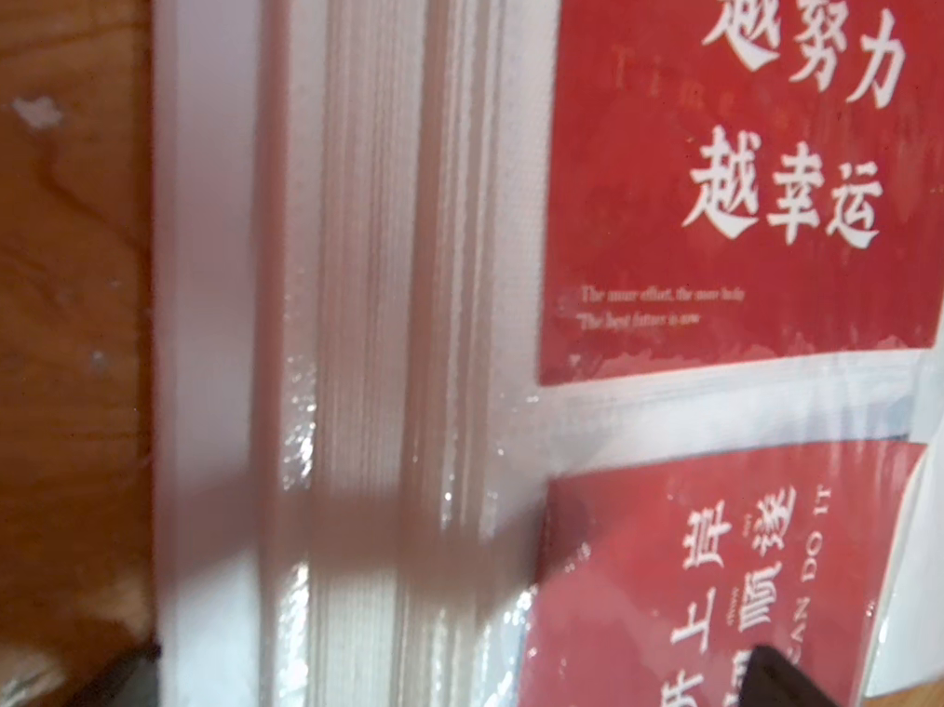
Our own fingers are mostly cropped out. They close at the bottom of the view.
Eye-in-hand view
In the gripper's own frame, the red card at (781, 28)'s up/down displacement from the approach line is 8.3cm up.
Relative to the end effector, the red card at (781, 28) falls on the right.
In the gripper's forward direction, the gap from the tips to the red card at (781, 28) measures 6.3cm.
